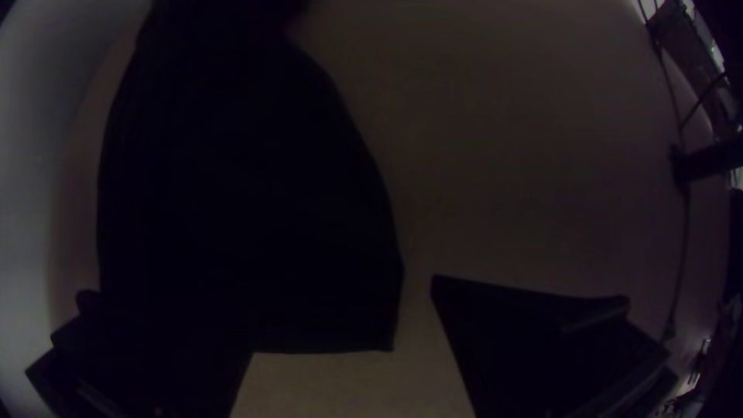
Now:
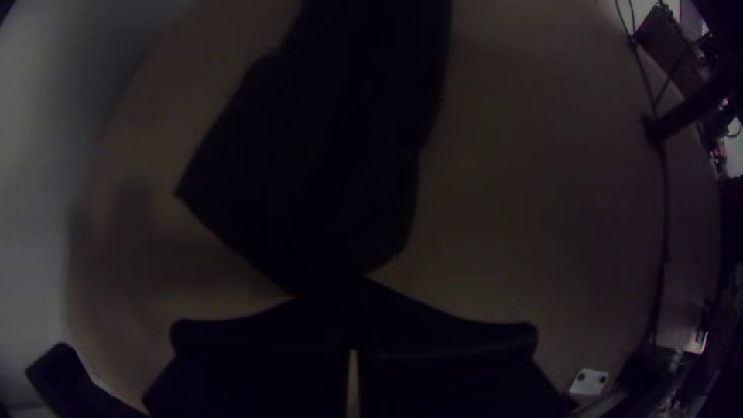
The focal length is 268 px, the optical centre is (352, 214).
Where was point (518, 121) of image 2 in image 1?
[514, 188]
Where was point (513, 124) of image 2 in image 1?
[505, 194]
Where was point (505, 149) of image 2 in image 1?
[486, 239]
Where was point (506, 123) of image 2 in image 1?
[494, 194]
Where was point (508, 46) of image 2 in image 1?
[507, 54]
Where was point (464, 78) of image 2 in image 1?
[435, 117]
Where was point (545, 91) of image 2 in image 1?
[558, 130]
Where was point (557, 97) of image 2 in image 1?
[575, 137]
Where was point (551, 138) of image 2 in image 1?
[559, 210]
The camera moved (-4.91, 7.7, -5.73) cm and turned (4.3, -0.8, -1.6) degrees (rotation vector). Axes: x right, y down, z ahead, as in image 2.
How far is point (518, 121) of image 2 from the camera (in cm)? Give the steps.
In image 1: (514, 188)
Lens distortion: too large to triangulate
Depth: about 18.6 cm
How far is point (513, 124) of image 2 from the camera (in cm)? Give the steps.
In image 1: (505, 194)
Lens distortion: too large to triangulate
Depth: about 18.6 cm
